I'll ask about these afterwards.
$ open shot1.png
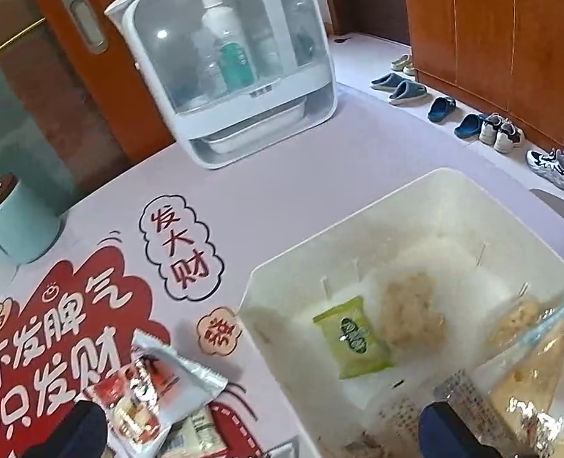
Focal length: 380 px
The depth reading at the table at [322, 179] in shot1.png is 474 millimetres.
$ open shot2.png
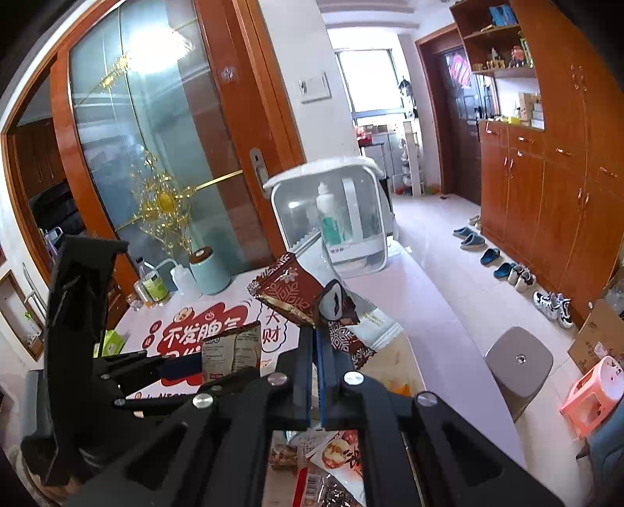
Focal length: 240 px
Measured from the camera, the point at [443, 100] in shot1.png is 1774 millimetres away.
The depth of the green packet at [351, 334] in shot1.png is 305 millimetres.
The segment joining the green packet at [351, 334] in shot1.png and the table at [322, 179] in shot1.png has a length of 227 millimetres.
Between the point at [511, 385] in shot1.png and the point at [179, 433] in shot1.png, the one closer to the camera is the point at [511, 385] in shot1.png.
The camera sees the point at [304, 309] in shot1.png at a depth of 336 millimetres.
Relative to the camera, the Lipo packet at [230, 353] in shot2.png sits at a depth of 166 millimetres.
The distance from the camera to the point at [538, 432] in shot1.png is 187 millimetres.
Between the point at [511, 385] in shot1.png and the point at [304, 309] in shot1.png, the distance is 191 millimetres.
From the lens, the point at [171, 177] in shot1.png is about 559 millimetres away.
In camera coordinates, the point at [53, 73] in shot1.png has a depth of 493 millimetres.
